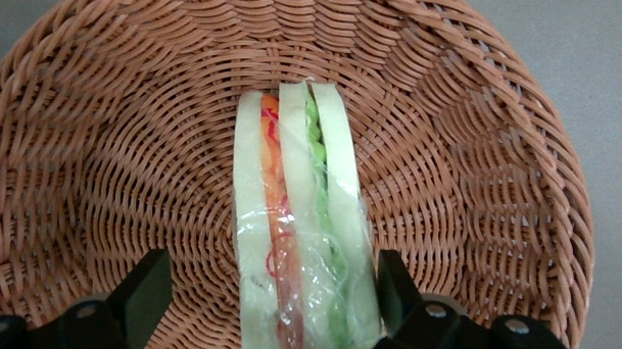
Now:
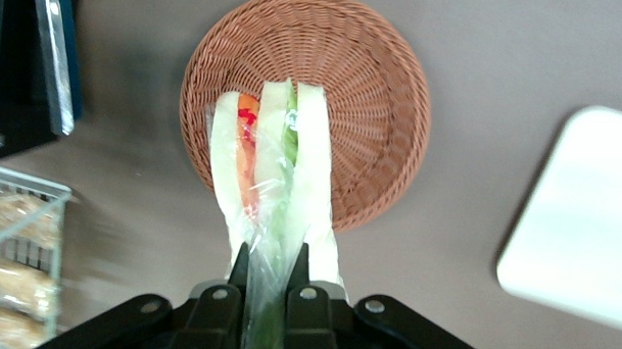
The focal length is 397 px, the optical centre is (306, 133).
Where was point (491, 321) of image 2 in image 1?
out of view
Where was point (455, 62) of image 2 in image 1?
[605, 165]
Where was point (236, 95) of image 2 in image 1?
moved
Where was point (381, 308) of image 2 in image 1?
on the gripper
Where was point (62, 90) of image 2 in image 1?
out of view
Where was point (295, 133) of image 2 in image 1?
moved
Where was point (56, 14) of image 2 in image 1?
out of view
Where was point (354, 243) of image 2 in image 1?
out of view
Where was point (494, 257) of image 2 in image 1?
out of view
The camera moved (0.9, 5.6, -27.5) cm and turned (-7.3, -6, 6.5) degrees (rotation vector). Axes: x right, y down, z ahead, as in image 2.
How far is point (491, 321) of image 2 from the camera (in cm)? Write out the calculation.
Match in image 1: out of view, so can't triangulate
Depth ~ 56.3 cm
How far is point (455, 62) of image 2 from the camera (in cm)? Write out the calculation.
Match in image 1: (605, 165)
Lens distortion: small
Without the rotation = (605, 165) rotated by (7.3, 6, -6.5) degrees = (676, 75)
Shift in x = 676 - 455 = 221 px
Pixels from centre = 676 - 306 = 370 px
Depth = (focal length * move right - pixels from centre * move ahead) / shift = (397 * 0.9 - 370 * (-27.5)) / 221 = (357.3 - (-10175)) / 221 = 10532.3 / 221 = 47.7 cm
